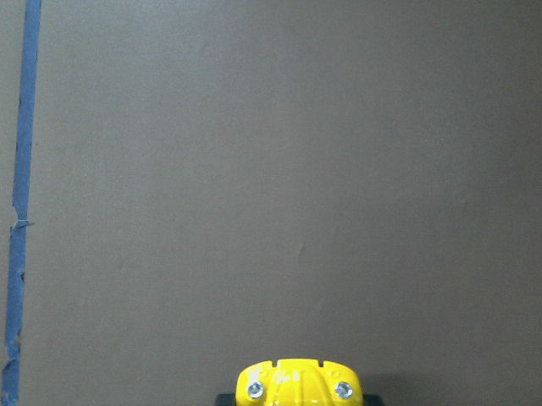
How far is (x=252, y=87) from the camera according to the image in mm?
230

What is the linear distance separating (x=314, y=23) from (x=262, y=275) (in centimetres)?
15.0

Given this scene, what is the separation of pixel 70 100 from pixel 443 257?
0.233 meters

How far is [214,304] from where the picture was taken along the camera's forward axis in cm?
21.3

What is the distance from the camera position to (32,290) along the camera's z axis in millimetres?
222

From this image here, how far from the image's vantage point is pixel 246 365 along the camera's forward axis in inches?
8.15

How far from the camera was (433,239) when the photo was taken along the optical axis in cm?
20.9

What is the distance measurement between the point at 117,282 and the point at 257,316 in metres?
0.081

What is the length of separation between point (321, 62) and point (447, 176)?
96 millimetres

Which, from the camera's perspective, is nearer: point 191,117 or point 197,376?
point 197,376

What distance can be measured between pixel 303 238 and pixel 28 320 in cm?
16.1

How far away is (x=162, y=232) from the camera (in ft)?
0.727

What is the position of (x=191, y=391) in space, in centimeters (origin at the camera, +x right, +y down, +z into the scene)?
(-4.2, 9.8, 20.7)

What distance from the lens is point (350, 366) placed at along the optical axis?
0.666 ft

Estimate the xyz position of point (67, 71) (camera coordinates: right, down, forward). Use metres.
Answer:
(-0.125, -0.082, 0.242)

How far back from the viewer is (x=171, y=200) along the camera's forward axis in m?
0.224

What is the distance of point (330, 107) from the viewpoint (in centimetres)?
22.5

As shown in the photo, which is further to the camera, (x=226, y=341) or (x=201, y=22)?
(x=201, y=22)

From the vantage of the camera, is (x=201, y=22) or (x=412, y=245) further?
(x=201, y=22)

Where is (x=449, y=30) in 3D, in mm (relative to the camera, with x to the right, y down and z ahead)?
(102, -101, 226)
